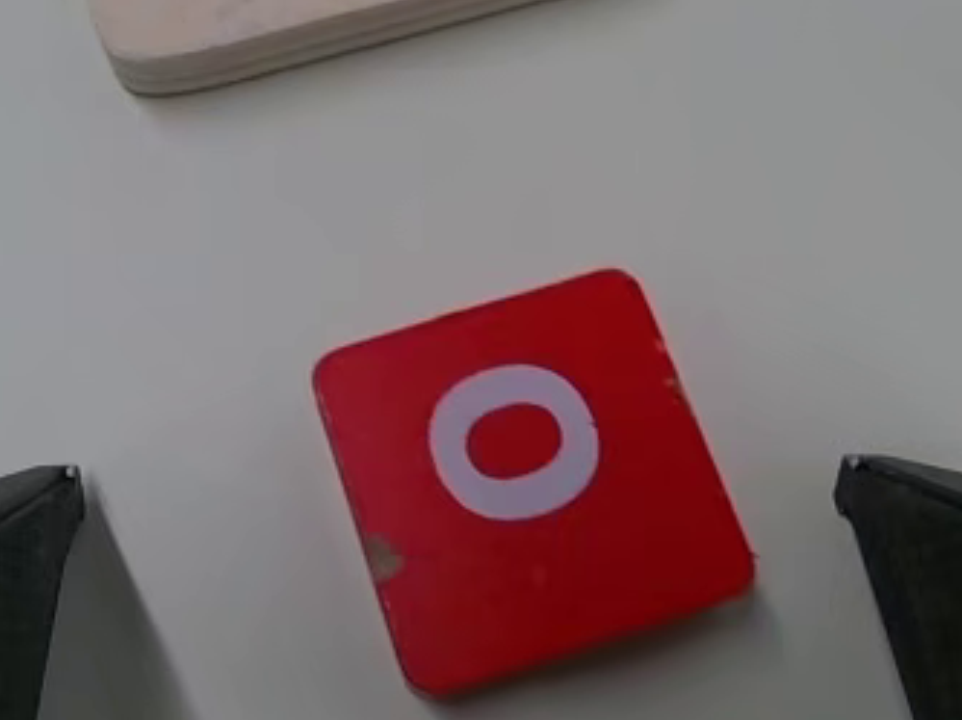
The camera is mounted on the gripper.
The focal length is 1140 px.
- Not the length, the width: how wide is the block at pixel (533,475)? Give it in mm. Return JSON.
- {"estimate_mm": 30}
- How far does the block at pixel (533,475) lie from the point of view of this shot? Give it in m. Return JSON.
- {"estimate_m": 0.094}
